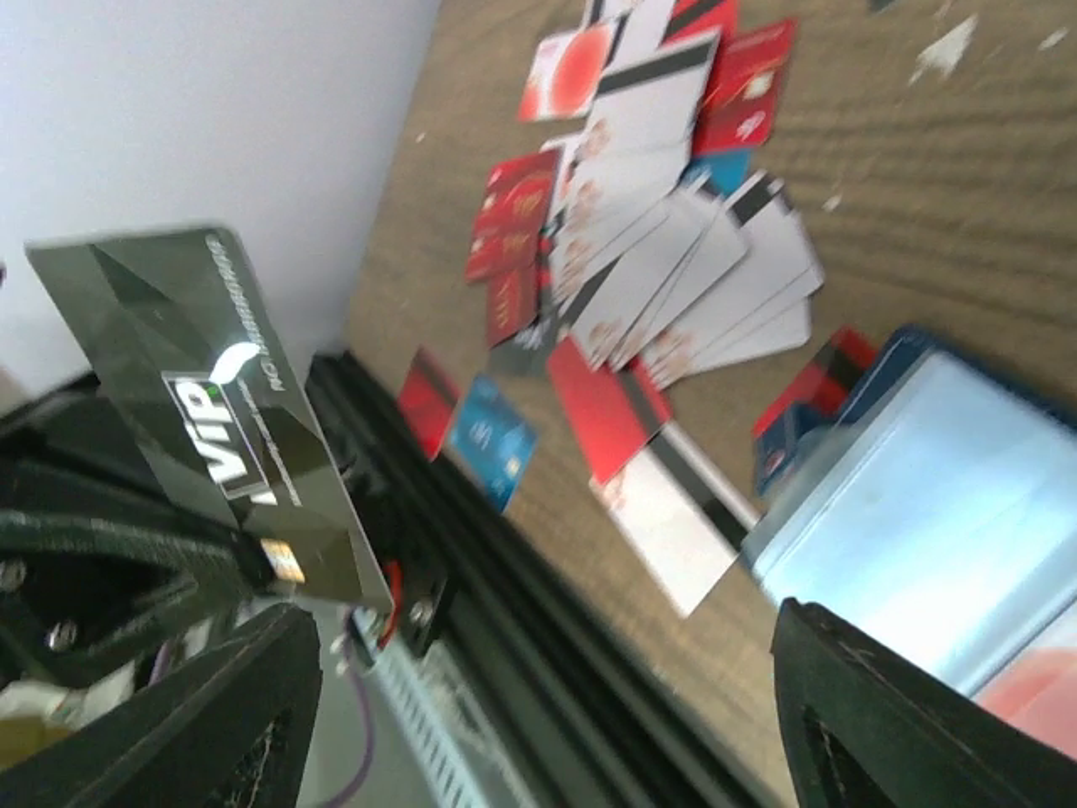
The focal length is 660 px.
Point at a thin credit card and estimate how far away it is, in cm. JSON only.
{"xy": [165, 315], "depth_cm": 12.0}
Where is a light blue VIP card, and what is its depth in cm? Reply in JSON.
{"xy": [492, 436], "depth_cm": 40.6}
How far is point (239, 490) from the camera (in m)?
0.140
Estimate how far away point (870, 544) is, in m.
0.199
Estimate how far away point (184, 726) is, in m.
0.061
